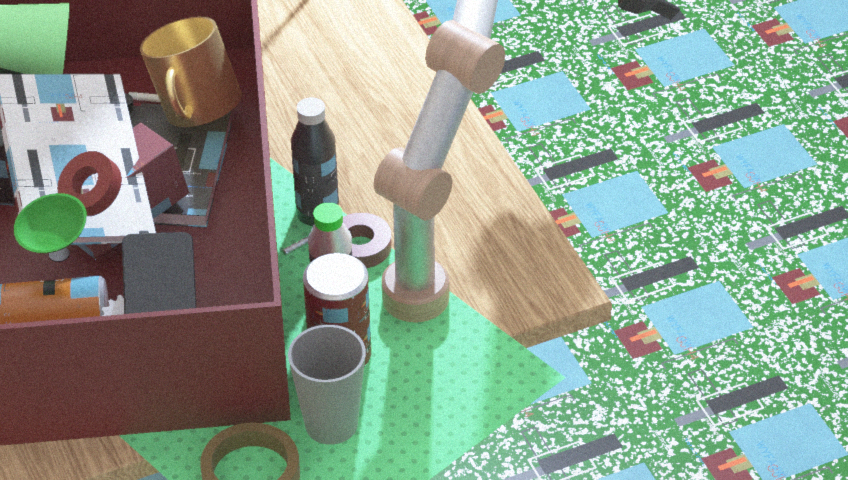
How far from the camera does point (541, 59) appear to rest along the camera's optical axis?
12.032 feet

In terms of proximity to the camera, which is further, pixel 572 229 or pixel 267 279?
pixel 572 229

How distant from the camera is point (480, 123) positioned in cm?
260.4

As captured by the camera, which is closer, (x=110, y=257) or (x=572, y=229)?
(x=110, y=257)

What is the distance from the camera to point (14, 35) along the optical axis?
248.8cm

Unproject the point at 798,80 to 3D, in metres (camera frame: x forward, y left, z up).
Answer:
(3.621, -0.606, 0.258)

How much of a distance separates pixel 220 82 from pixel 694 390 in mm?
955

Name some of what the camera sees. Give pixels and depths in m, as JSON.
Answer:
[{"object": "can", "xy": [338, 295], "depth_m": 2.242}, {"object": "mug", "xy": [191, 71], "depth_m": 2.505}]

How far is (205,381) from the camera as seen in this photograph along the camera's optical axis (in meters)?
2.230

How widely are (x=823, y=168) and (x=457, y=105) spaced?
1363 millimetres

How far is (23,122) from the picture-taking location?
238.8cm

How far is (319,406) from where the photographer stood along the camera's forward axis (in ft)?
7.254

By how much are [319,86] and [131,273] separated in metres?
0.439

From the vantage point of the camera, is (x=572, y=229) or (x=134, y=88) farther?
(x=572, y=229)

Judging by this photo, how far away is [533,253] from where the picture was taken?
8.043ft

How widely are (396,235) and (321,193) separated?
163 mm

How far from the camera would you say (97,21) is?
265.0cm

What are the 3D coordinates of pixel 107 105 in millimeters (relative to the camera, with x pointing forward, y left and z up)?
(2441, 345, 147)
